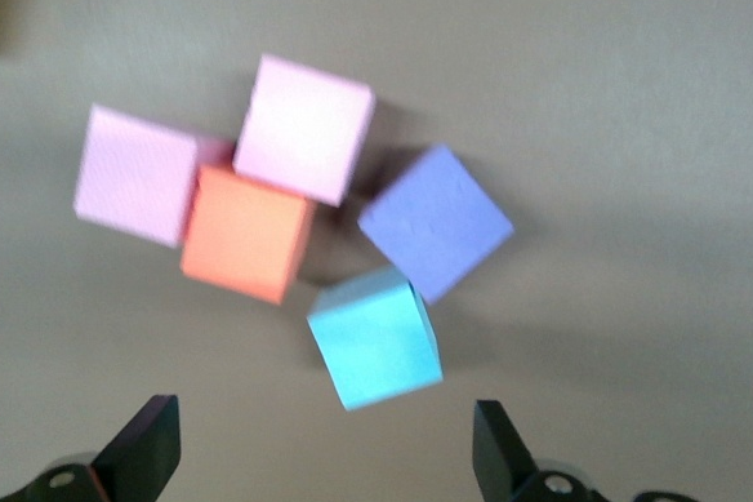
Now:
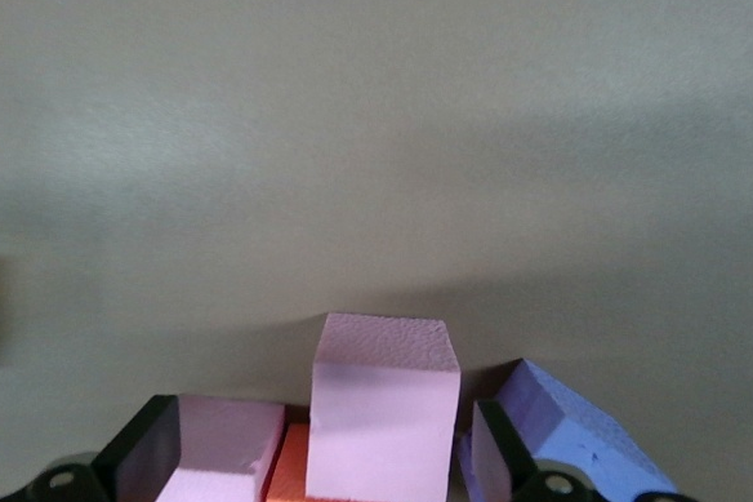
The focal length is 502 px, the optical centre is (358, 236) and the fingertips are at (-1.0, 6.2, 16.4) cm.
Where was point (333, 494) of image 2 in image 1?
[255, 172]
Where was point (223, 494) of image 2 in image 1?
[169, 148]
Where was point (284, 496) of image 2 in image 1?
[215, 166]
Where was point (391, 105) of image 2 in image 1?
out of view
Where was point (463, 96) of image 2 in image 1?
out of view
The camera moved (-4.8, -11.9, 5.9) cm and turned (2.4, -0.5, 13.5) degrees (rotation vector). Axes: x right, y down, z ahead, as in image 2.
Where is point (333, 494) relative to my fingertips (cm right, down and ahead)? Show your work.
Same point in image 1: (255, 172)
Lens distortion: small
Corrected for the turn = (255, 172) rotated by (-2.4, 0.5, -13.5) degrees = (250, 218)
Shift in y = 218 - 494 = -276 px
Pixels from centre = 218 - 236 = -18 px
Depth = (focal length · move down - pixels from centre · move ahead) / shift = (502 · (-11.9) - (-18) · 5.9) / (-276) = (-5973.8 - (-106.2)) / (-276) = -5867.6 / (-276) = 21.3 cm
Right of the camera = (x - centre x) · depth / focal length = (333 - 358) · 21.3 / 502 = -1.1 cm
Down from the camera = (y - centre y) · depth / focal length = (494 - 236) · 21.3 / 502 = 10.9 cm
From the fingertips = (right, down, depth) - fingertips = (-1.1, 10.9, 21.3) - (-1.0, 6.2, 16.4) = (-0.1, 4.7, 4.9) cm
Would the fingertips close on that exact spot? no
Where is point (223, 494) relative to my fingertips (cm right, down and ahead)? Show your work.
Same point in image 1: (169, 148)
Lens distortion: small
Corrected for the turn = (169, 148) rotated by (-2.4, 0.5, -13.5) degrees = (162, 215)
Shift in y = 215 - 494 = -279 px
Pixels from centre = 215 - 236 = -21 px
Depth = (focal length · move down - pixels from centre · move ahead) / shift = (502 · (-11.9) - (-21) · 5.9) / (-279) = (-5973.8 - (-123.9)) / (-279) = -5849.9 / (-279) = 21.0 cm
Right of the camera = (x - centre x) · depth / focal length = (223 - 358) · 21.0 / 502 = -5.6 cm
Down from the camera = (y - centre y) · depth / focal length = (494 - 236) · 21.0 / 502 = 10.8 cm
From the fingertips = (right, down, depth) - fingertips = (-5.6, 10.8, 21.0) - (-1.0, 6.2, 16.4) = (-4.6, 4.6, 4.6) cm
Would the fingertips close on that exact spot? no
